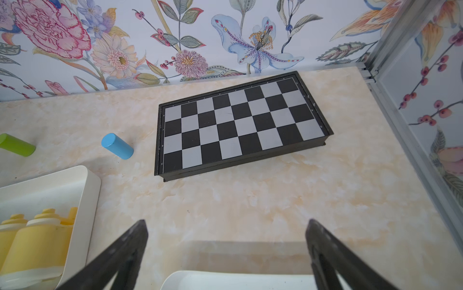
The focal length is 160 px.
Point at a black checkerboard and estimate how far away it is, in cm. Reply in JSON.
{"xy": [248, 120], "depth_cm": 31.4}
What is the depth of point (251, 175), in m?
0.30
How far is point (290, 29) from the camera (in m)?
0.36
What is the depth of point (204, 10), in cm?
33.1
